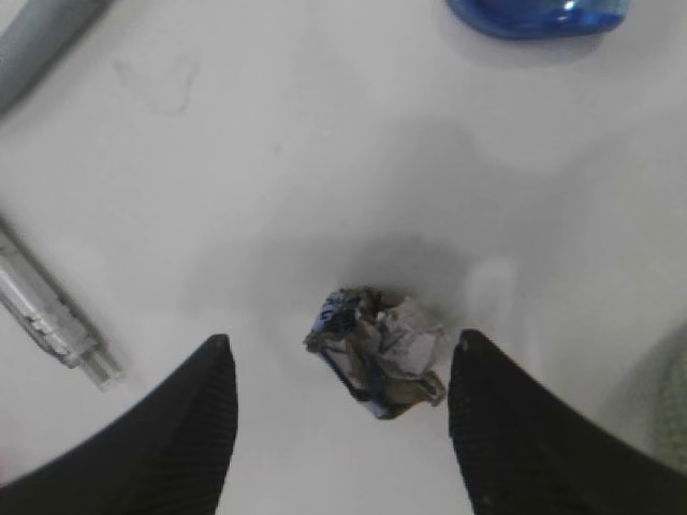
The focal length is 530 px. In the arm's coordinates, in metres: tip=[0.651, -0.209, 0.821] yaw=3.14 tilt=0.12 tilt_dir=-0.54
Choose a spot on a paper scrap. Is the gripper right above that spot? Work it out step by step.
Paper scrap: pixel (378, 348)
Going straight down, the gripper lands at: (342, 330)
Error right in the picture ~ 0.009 m
Error up in the picture ~ -0.005 m
Picture right, in the arm's axes = (cos(yaw), sin(yaw)) = (cos(3.14), sin(3.14)) = (-1.000, 0.002)
Picture up, in the arm's axes = (-sin(yaw), cos(yaw)) = (-0.002, -1.000)
Move = error right * picture right + error up * picture up = 0.009 * (-1.000, 0.002) + (-0.005) * (-0.002, -1.000) = (-0.009, 0.005) m
New position = tip + move = (0.651, -0.209) + (-0.009, 0.005) = (0.642, -0.204) m
Length of the move = sqrt((-0.009)**2 + 0.005**2) = 0.010 m
Lined up (within 0.02 m)? 0.010 < 0.02, so yes
